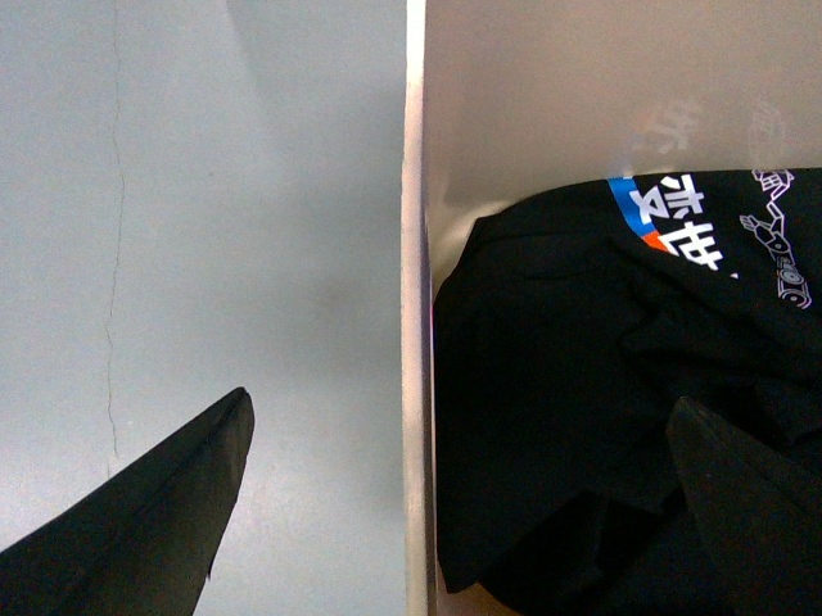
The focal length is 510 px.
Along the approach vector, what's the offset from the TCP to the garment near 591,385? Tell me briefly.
It's 12.5 centimetres.
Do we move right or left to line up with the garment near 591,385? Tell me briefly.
Right for the garment near 591,385.
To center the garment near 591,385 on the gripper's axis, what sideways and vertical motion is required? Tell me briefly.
It's 8.0 centimetres to the right and 9.2 centimetres down.
